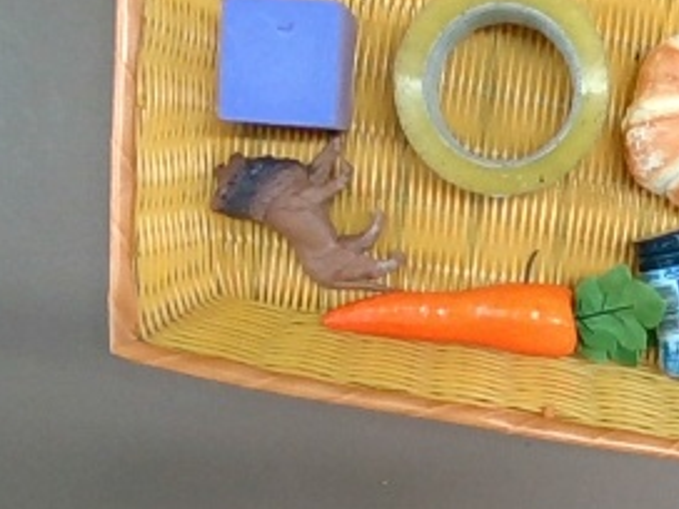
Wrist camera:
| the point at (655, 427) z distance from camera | 498 mm. |
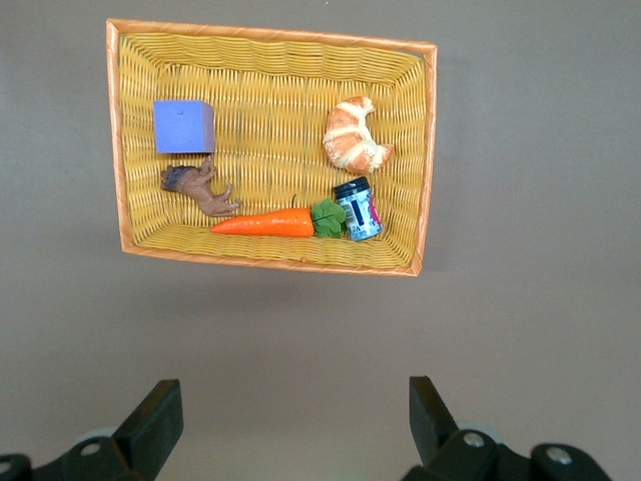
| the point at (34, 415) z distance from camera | 620 mm. |
